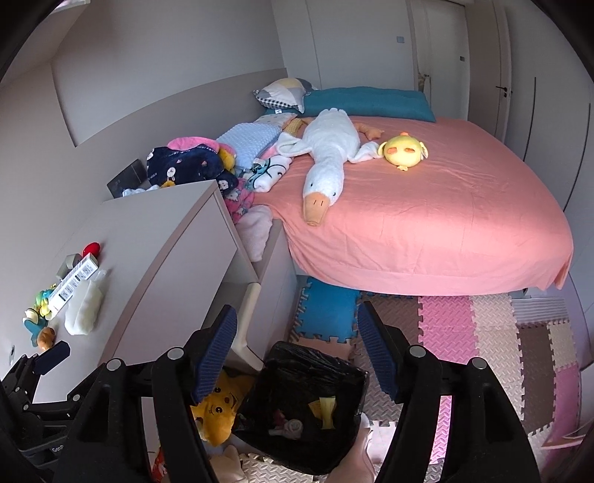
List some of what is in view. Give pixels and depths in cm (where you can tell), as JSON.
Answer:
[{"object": "white foam block", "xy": [84, 308]}, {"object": "long white carton", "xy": [72, 284]}, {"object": "black-lined trash bin", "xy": [282, 442], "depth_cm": 56.6}, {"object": "yellow plush", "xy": [219, 409], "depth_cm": 64.6}, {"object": "crumpled pale wad", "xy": [291, 425], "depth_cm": 63.0}]

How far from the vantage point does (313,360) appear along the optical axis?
67.7cm

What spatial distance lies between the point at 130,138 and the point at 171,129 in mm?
233

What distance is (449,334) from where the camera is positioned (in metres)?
0.776

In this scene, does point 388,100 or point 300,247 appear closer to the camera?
point 300,247

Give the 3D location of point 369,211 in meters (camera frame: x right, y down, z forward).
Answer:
(0.243, -0.129, 0.735)

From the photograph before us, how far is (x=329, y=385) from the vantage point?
2.385 feet

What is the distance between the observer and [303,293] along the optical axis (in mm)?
1086

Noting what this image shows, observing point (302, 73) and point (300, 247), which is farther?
point (302, 73)

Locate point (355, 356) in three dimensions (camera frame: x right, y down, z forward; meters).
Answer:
(0.234, 0.430, 0.831)

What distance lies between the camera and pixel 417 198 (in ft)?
2.396

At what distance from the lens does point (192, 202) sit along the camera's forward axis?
0.360 meters

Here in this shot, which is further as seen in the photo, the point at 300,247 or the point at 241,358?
the point at 300,247

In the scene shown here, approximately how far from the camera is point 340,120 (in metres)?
0.984

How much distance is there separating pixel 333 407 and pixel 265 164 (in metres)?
0.972

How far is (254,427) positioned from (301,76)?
3.151 m

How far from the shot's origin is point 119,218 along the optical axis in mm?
400

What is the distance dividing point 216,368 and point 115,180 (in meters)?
0.813
